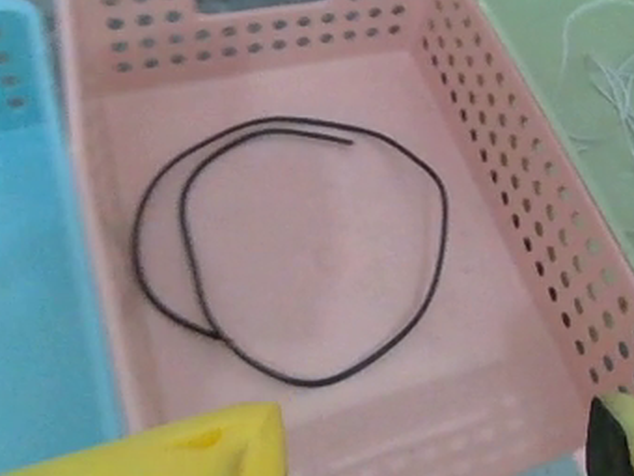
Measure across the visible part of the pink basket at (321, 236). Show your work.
True size ≈ 21.7 cm
Edge pixels: (107, 327), (541, 116)
Size in pixels = √((541 - 107)² + (327 - 116)²) = 483 px
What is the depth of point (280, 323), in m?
0.356
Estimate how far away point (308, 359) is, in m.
0.349
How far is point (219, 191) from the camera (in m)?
0.392
